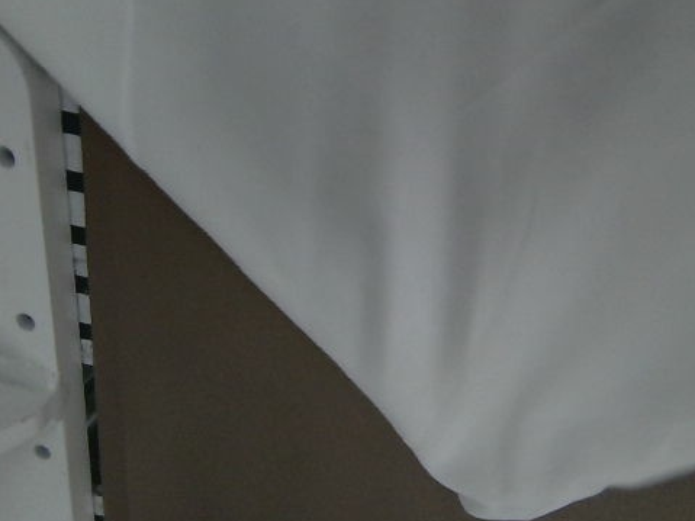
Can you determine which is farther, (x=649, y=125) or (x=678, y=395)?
(x=678, y=395)

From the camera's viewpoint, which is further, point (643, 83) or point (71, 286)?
point (71, 286)

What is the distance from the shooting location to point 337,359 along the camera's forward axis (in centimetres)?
22.1

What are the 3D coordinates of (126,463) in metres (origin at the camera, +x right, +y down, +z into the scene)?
(-0.088, 0.081, 0.272)

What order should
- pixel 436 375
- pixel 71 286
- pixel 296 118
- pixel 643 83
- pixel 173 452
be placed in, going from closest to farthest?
1. pixel 643 83
2. pixel 296 118
3. pixel 436 375
4. pixel 71 286
5. pixel 173 452

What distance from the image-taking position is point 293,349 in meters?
0.232

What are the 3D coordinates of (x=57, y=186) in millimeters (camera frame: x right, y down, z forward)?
(-93, -24, 222)

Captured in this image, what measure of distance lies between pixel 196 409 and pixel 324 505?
6.2 cm

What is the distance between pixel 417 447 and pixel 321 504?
0.057 m

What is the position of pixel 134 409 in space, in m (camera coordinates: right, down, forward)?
(-0.081, 0.057, 0.259)

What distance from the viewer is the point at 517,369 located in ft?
0.695

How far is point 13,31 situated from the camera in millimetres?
197

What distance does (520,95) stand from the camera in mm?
178

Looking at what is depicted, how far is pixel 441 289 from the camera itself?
206 millimetres

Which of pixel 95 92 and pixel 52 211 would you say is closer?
pixel 95 92

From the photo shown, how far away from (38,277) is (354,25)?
13.5 cm

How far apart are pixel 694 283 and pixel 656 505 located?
0.286 feet

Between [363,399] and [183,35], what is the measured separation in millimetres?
130

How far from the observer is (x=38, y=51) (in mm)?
197

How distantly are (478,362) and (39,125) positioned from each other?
15.4 centimetres

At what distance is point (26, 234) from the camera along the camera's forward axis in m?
0.224

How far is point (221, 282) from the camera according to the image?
0.227 metres

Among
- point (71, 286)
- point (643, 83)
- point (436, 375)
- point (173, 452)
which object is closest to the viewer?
point (643, 83)
